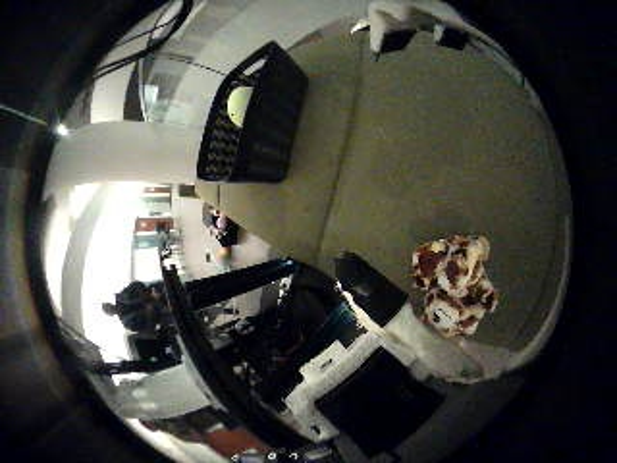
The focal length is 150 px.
distance camera to pixel <213, 161>:
41.7 centimeters
measured distance pixel <195, 116> to pixel <307, 139>:
447.7 centimeters
depth to pixel <396, 176>:
21.4 centimeters
greater camera distance (pixel <174, 251>, pixel <195, 116>):
Pixel <174, 251>
pixel <405, 288> camera distance:
21.4 centimeters
